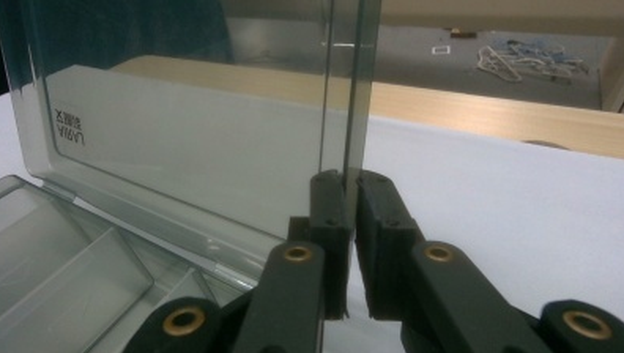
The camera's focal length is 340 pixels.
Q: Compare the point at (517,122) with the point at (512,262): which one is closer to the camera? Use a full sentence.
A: Between the point at (517,122) and the point at (512,262), the lens is nearest to the point at (512,262).
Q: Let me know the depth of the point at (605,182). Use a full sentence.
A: The point at (605,182) is at a depth of 18.7cm.
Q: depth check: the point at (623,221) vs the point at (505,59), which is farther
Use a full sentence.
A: Of the point at (623,221) and the point at (505,59), the camera is farther from the point at (505,59).
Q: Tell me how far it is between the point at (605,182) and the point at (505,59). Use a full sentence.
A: The Euclidean distance from the point at (605,182) to the point at (505,59) measures 192.1cm.
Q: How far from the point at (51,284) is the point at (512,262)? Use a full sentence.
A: The point at (512,262) and the point at (51,284) sit about 19.4cm from each other.
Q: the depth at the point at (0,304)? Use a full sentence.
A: The distance between the lens and the point at (0,304) is 15.7cm.
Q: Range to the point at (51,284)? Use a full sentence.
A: The point at (51,284) sits 13.1cm from the camera.
